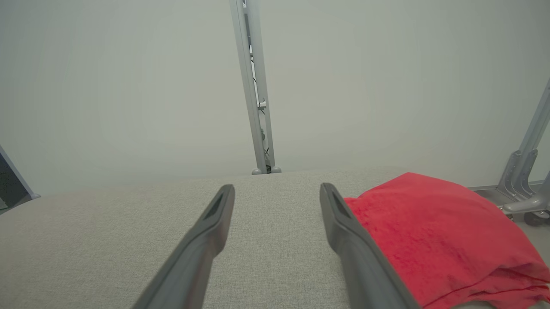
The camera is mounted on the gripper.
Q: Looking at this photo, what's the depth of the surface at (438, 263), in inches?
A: approx. 8.9 inches
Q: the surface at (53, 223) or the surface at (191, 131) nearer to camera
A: the surface at (53, 223)
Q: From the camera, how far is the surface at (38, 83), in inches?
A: approx. 27.2 inches
